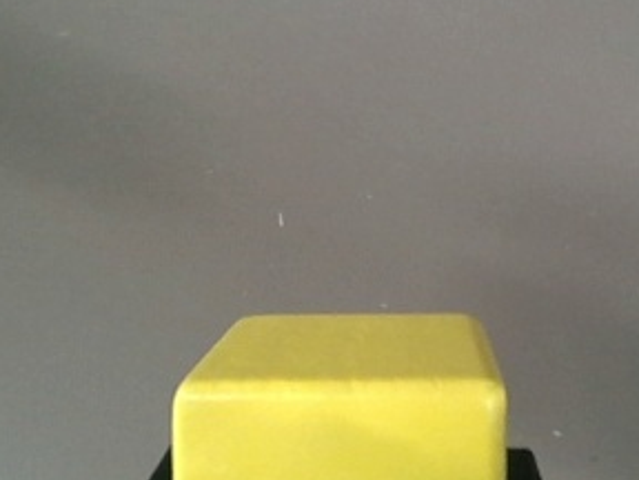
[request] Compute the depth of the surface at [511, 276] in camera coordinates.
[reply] 39.1 cm.
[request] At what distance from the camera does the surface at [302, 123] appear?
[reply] 38.9 cm.
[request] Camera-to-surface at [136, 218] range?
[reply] 42.1 cm.
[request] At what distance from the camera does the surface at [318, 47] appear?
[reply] 37.7 cm.
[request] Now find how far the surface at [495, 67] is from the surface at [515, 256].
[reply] 8.7 cm.
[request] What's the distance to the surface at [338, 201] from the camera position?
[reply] 39.7 cm.
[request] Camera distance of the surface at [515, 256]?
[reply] 38.8 cm.
